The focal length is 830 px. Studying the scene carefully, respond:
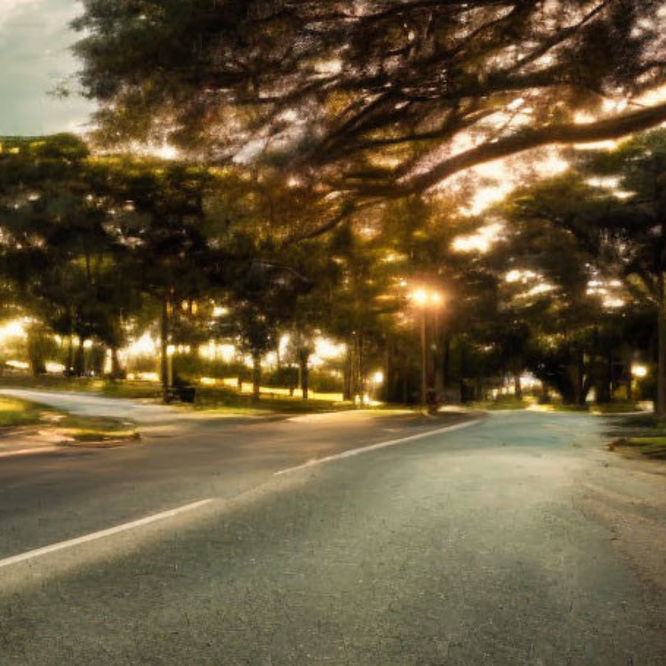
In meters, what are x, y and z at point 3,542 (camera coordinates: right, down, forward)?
(-2.86, 1.82, 7.06)

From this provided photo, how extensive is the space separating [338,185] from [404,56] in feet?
9.56

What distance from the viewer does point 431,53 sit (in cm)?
1120

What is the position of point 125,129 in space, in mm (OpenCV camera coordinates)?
(-2970, -2914, 11492)

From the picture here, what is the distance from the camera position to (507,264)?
39.6 m

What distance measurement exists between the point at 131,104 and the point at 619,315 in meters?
42.4

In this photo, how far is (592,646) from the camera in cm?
489

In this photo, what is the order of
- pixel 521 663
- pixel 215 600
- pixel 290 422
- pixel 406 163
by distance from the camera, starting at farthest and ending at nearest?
pixel 290 422 → pixel 406 163 → pixel 215 600 → pixel 521 663

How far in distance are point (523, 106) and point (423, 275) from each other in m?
29.7

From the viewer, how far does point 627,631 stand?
17.1 ft

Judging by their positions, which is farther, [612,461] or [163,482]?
[612,461]

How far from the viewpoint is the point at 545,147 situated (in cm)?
1359

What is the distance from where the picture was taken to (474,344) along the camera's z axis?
7833 cm

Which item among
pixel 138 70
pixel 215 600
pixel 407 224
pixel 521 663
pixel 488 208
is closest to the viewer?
pixel 521 663

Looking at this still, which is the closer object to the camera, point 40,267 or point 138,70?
point 138,70

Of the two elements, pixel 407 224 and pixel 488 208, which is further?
pixel 488 208

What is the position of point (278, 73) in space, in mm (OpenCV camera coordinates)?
(-723, -3468, 10890)

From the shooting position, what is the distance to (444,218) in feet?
55.4

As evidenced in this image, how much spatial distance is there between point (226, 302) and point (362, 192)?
85.7 ft

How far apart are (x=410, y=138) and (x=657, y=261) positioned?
84.2ft

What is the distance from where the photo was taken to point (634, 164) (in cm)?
3456

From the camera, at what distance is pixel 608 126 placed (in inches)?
461

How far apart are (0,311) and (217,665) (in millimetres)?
41408
